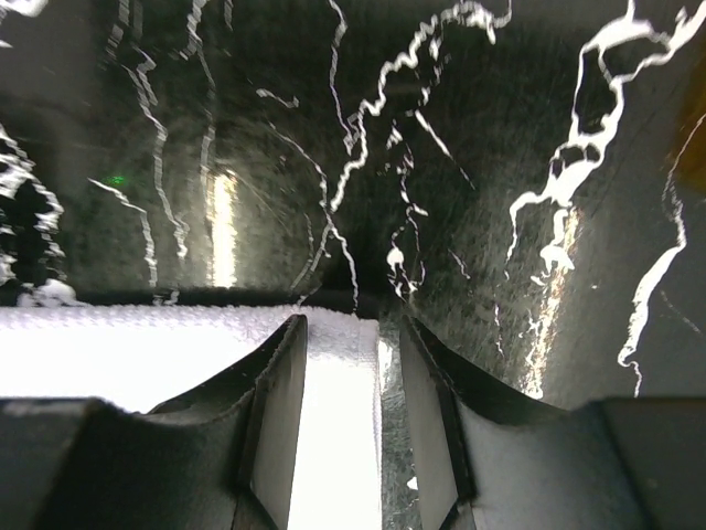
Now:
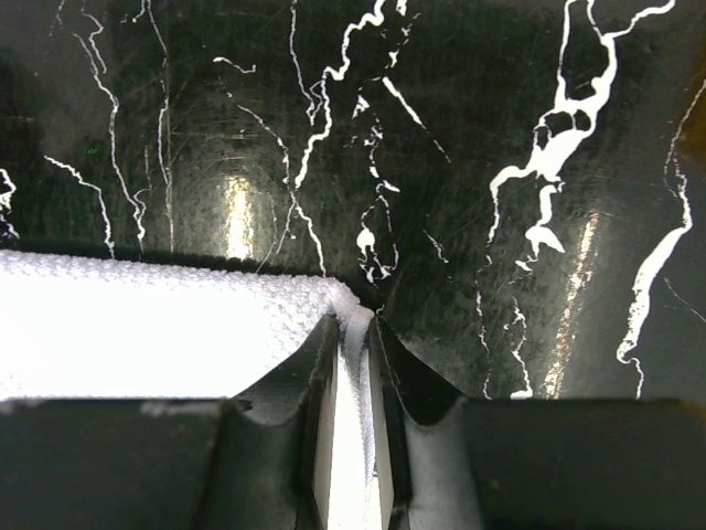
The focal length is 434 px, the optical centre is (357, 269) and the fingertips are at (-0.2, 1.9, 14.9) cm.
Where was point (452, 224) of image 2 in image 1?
[475, 244]
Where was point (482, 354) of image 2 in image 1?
[498, 360]
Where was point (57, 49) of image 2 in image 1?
[109, 81]
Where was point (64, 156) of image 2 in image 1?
[111, 179]
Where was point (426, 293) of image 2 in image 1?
[449, 305]
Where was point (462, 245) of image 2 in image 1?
[483, 263]
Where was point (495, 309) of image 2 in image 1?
[511, 320]
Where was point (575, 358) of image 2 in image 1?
[581, 362]
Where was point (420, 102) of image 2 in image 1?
[449, 135]
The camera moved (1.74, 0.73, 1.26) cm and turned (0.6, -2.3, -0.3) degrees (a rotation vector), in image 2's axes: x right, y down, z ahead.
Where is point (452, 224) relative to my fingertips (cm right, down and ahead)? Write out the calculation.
Match in image 1: (475, 244)
Lens distortion: small
Without the rotation = (475, 244) rotated by (-0.6, 2.3, 0.3) degrees = (494, 249)
Shift in x = 494 - 452 = 42 px
Pixels from centre = 494 - 357 = 137 px
Depth = (focal length × move right - pixels from centre × move ahead) / shift = (434 × 1.74 - 137 × 1.26) / 42 = (755.16 - 172.62) / 42 = 582.54 / 42 = 13.9 cm
Right of the camera = (x - centre x) × depth / focal length = (452 - 357) × 13.9 / 434 = 3.0 cm
Down from the camera = (y - centre y) × depth / focal length = (224 - 269) × 13.9 / 434 = -1.4 cm
Offset = (right, down, depth) - fingertips = (3.0, -1.4, 13.9) - (-0.2, 1.9, 14.9) = (3.2, -3.3, -1.0) cm
Between the fingers? no
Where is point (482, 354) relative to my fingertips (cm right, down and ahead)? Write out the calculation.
Match in image 1: (498, 360)
Lens distortion: small
Without the rotation = (498, 360) rotated by (-0.6, 2.3, 0.3) degrees = (517, 367)
Shift in x = 517 - 482 = 35 px
Pixels from centre = 517 - 357 = 160 px
Depth = (focal length × move right - pixels from centre × move ahead) / shift = (434 × 1.74 - 160 × 1.26) / 35 = (755.16 - 201.6) / 35 = 553.56 / 35 = 15.8 cm
Right of the camera = (x - centre x) × depth / focal length = (482 - 357) × 15.8 / 434 = 4.6 cm
Down from the camera = (y - centre y) × depth / focal length = (354 - 269) × 15.8 / 434 = 3.1 cm
Offset = (right, down, depth) - fingertips = (4.6, 3.1, 15.8) - (-0.2, 1.9, 14.9) = (4.8, 1.2, 0.9) cm
Between the fingers? maybe
